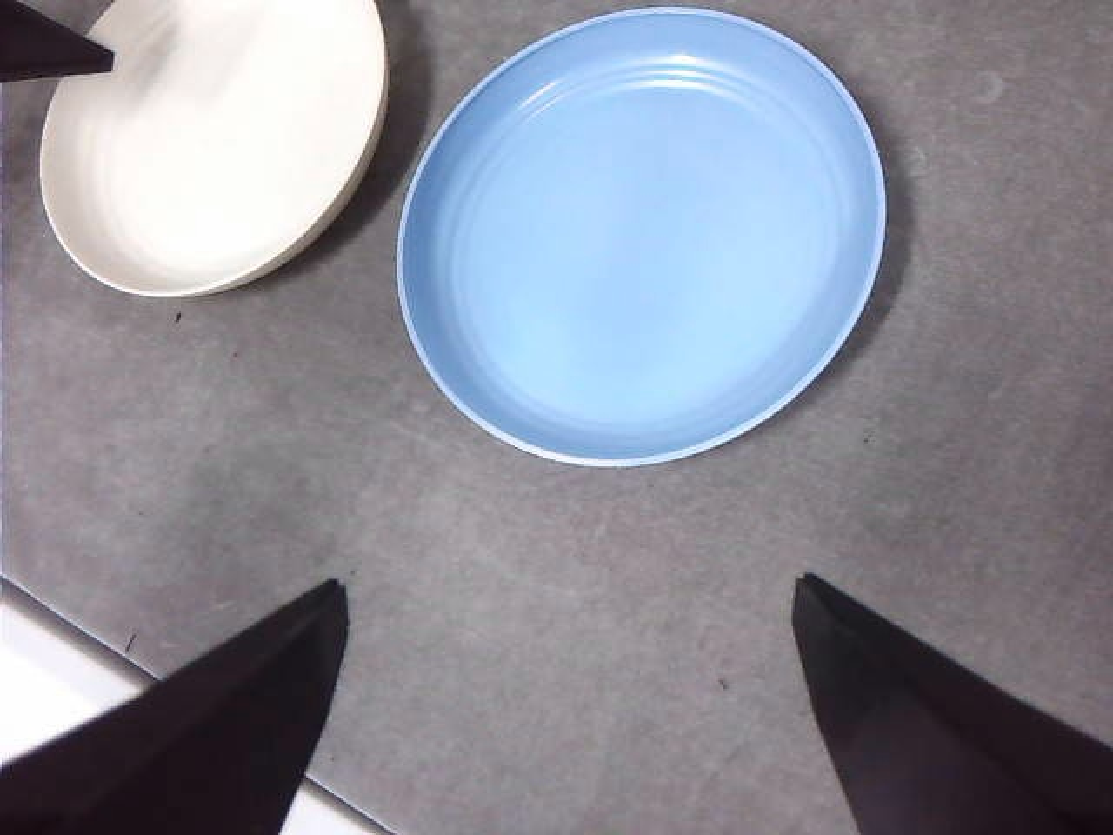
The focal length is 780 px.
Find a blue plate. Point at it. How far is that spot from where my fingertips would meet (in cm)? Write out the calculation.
Where the fingertips would meet: at (576, 603), depth ≈ 12.3 cm
Blue plate: at (644, 233), depth ≈ 33.9 cm
Ahead = object depth - fingertip depth = 33.9 - 12.3 = 21.6 cm
Right of the fingertips ≈ 3.1 cm
Down from the fingertips ≈ -10.8 cm
Total distance = sqrt(ahead^2 + right^2 + down^2) = sqrt(21.6^2 + 3.1^2 + (-10.8)^2) = 24.3 cm
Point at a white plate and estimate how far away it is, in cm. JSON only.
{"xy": [199, 164], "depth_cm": 41.2}
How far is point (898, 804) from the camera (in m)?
0.092
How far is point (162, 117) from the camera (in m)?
0.426
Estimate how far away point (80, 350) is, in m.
0.414
